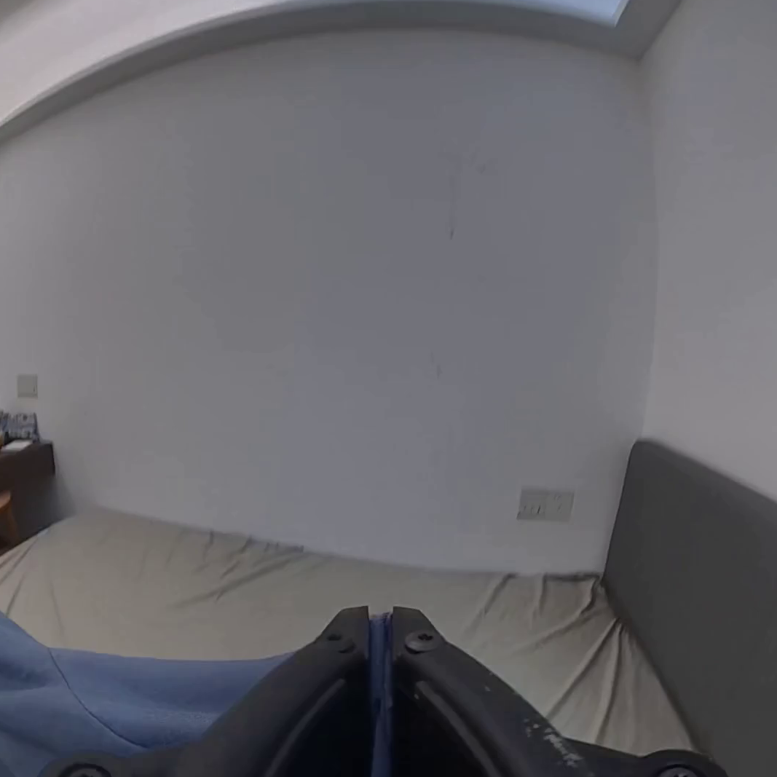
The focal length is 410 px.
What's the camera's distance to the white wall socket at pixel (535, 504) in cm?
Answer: The depth is 124.8 cm.
